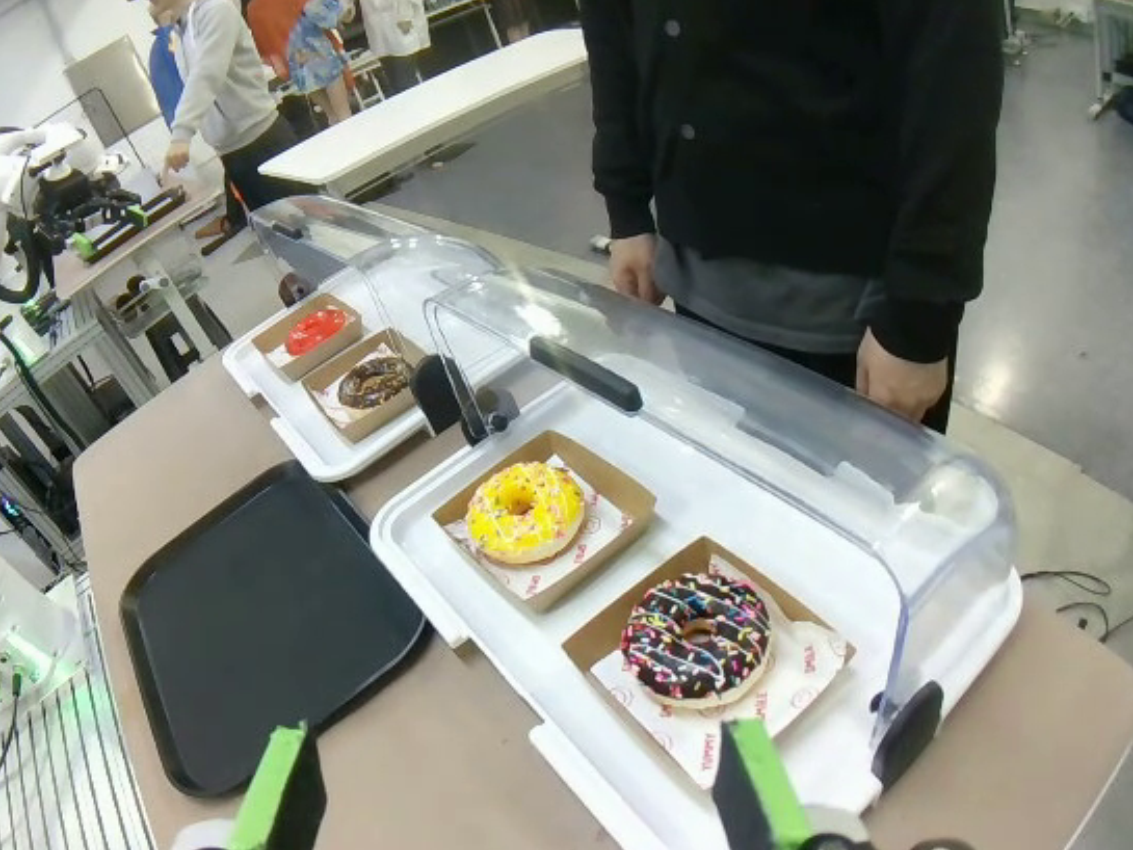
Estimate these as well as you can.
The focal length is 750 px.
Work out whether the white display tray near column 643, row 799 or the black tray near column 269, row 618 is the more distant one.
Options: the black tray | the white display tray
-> the black tray
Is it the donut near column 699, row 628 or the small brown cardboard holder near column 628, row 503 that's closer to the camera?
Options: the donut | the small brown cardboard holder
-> the donut
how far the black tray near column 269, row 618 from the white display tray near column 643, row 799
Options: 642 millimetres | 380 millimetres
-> 380 millimetres
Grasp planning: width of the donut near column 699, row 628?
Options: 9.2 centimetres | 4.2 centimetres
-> 9.2 centimetres
